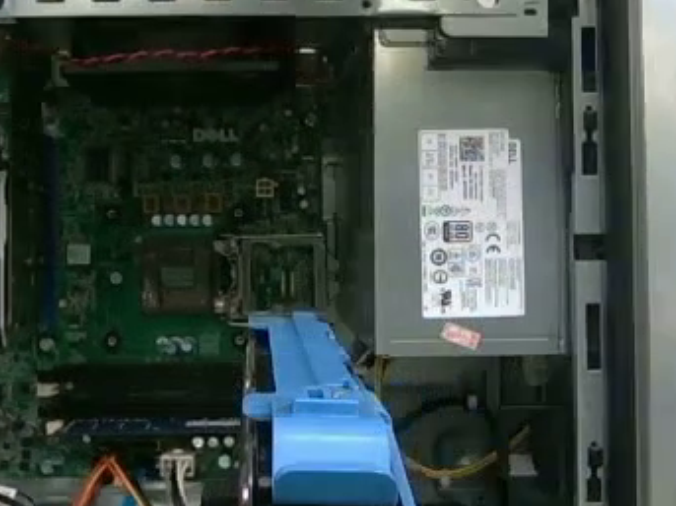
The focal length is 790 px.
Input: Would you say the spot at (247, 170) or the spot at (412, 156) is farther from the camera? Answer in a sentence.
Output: Comparing the spot at (247, 170) with the spot at (412, 156), the object at greater depth is the spot at (247, 170).
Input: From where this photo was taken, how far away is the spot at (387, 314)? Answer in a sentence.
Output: From the viewpoint of this photo, the spot at (387, 314) is 32.7 cm away.
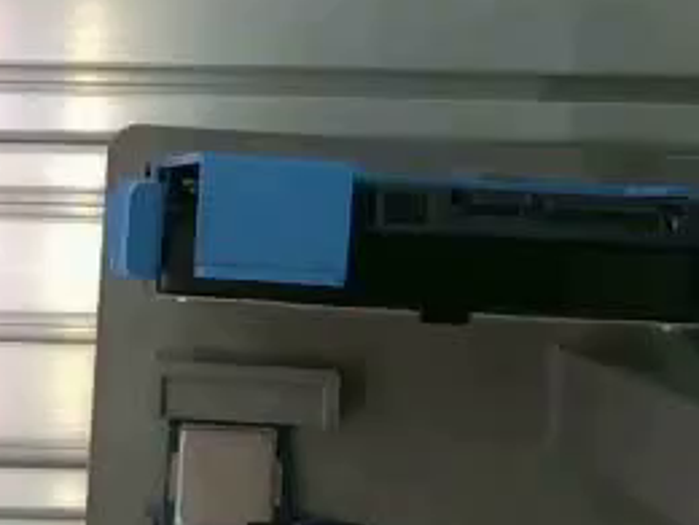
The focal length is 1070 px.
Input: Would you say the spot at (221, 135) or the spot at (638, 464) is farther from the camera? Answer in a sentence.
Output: Comparing the spot at (221, 135) with the spot at (638, 464), the object at greater depth is the spot at (221, 135).
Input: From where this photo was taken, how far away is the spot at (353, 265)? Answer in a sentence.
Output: From the viewpoint of this photo, the spot at (353, 265) is 18.7 cm away.
